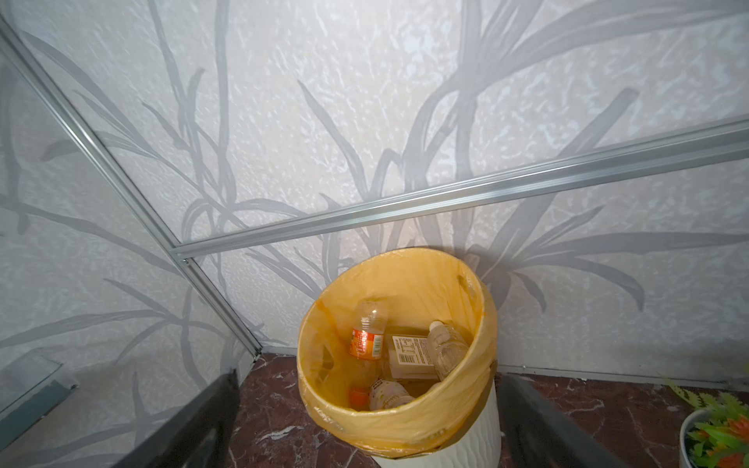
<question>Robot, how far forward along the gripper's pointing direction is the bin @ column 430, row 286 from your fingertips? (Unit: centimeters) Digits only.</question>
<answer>31.7</answer>
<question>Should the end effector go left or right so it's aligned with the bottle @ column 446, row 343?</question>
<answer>right</answer>
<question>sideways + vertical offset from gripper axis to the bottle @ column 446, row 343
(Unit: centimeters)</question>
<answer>right 13.9; down 25.9</answer>
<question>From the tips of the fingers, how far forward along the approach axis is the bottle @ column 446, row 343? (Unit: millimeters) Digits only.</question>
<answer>252</answer>
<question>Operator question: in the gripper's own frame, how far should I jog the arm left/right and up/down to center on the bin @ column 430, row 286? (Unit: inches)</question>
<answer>right 4.8; down 7.9</answer>
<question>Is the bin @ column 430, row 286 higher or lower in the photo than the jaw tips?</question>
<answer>higher</answer>
